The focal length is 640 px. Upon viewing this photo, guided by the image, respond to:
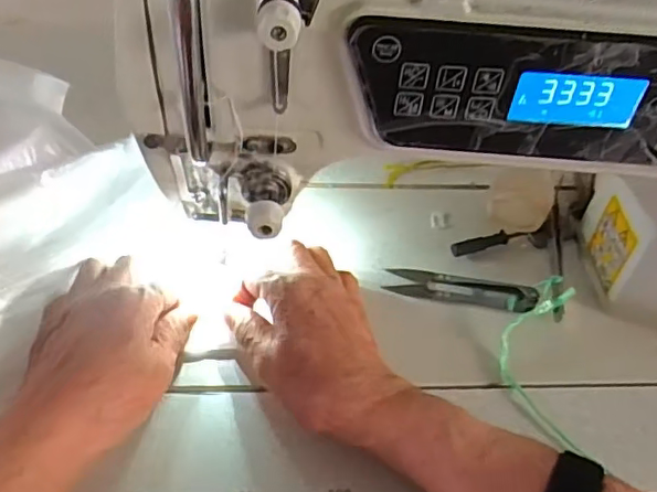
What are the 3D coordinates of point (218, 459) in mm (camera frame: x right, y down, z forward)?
(-59, 113, 342)

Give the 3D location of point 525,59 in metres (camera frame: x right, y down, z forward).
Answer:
(0.081, -0.077, 0.262)

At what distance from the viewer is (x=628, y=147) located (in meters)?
0.290

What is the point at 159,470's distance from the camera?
0.334 metres

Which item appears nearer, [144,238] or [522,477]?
[522,477]

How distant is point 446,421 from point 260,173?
0.149 m

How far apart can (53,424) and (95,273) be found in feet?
0.347

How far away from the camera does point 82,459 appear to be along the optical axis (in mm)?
288

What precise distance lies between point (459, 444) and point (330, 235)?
0.196 m

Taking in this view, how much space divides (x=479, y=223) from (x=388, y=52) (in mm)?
225

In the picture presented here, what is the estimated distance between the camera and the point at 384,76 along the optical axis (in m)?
0.270

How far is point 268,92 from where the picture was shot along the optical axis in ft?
0.925

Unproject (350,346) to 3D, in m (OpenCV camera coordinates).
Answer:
(0.012, 0.053, 0.336)

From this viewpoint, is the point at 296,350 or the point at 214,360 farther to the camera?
the point at 214,360

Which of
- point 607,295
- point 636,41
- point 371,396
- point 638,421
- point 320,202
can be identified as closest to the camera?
point 636,41

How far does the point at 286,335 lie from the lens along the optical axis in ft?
1.096

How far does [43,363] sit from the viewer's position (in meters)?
0.311

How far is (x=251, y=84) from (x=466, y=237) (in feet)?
0.747

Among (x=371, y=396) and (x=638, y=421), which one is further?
(x=638, y=421)

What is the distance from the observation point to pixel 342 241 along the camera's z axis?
1.491 feet

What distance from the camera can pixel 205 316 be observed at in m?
0.398

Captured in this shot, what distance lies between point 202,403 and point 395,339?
0.399 ft

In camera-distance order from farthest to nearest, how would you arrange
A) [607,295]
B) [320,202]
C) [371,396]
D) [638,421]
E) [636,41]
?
[320,202], [607,295], [638,421], [371,396], [636,41]
